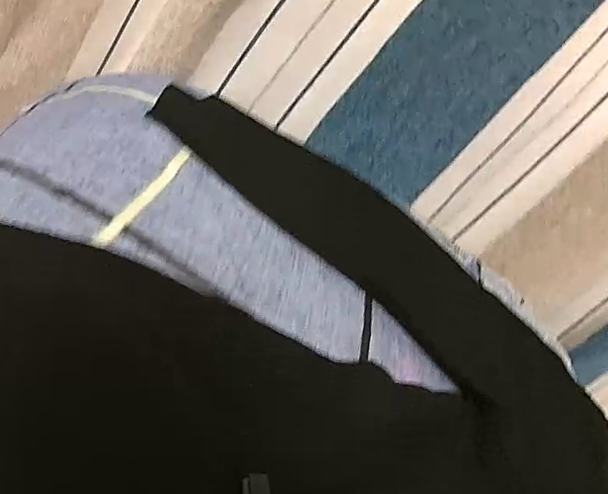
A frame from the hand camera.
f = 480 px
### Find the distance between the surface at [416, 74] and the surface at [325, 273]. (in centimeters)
27.0cm or so.

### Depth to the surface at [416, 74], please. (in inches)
Around 18.3in.

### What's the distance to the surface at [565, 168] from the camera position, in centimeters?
53.2cm.

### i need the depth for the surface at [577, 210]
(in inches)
I'd estimate 20.1in.

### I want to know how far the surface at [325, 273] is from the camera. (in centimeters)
Roughly 31.5cm.

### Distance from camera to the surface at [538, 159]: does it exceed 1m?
nope

